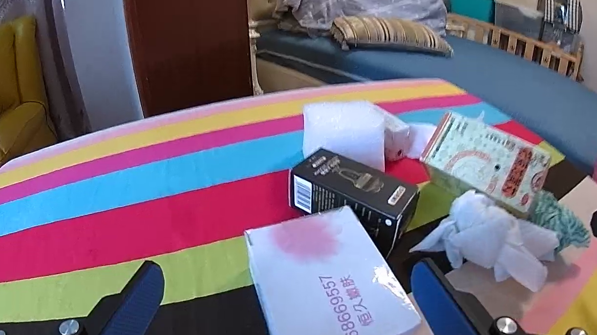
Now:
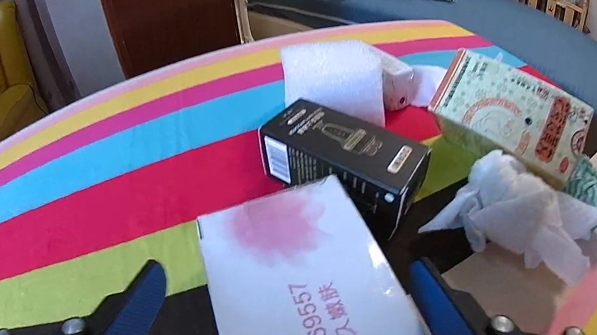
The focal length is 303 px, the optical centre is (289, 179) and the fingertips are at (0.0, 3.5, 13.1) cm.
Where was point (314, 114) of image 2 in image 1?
[332, 160]
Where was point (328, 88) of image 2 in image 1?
[342, 140]
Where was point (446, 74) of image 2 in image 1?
[435, 132]
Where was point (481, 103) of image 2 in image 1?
[461, 154]
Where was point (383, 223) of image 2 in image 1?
[383, 242]
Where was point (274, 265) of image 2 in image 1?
[308, 263]
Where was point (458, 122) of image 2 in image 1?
[442, 169]
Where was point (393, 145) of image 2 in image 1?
[391, 185]
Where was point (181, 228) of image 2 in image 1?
[220, 244]
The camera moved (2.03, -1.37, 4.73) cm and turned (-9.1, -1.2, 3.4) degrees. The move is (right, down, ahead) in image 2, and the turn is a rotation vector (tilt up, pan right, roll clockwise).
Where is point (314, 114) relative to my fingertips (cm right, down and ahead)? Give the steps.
In image 1: (332, 160)
Lens distortion: small
With the camera's turn undone = (332, 160) rotated by (9.1, 1.2, -3.4) degrees = (337, 108)
Disparity in x = 337 − 314 = 23 px
Pixels from centre = 337 − 289 = 48 px
Depth = (focal length × move right − pixels from centre × move ahead) / disparity = (303 × 2.03 − 48 × 4.73) / 23 = (615.09 − 227.04) / 23 = 388.05 / 23 = 16.9 cm
Right of the camera = (x − centre x) × depth / focal length = (314 − 289) × 16.9 / 303 = 1.4 cm
Down from the camera = (y − centre y) × depth / focal length = (114 − 179) × 16.9 / 303 = -3.6 cm
From the fingertips = (right, down, depth) − fingertips = (1.4, -3.6, 16.9) − (0.0, 3.5, 13.1) = (1.4, -7.1, 3.8) cm
Between the fingers? no
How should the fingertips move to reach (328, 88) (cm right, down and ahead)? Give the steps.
In image 1: (342, 140)
Lens distortion: small
With the camera's turn undone = (342, 140) rotated by (9.1, 1.2, -3.4) degrees = (347, 86)
Disparity in x = 347 − 328 = 19 px
Pixels from centre = 347 − 289 = 58 px
Depth = (focal length × move right − pixels from centre × move ahead) / disparity = (303 × 2.03 − 58 × 4.73) / 19 = (615.09 − 274.34) / 19 = 340.75 / 19 = 17.9 cm
Right of the camera ≈ 2.4 cm
Down from the camera ≈ -5.6 cm
From the fingertips = (right, down, depth) − fingertips = (2.4, -5.6, 17.9) − (0.0, 3.5, 13.1) = (2.4, -9.1, 4.8) cm
Between the fingers? no
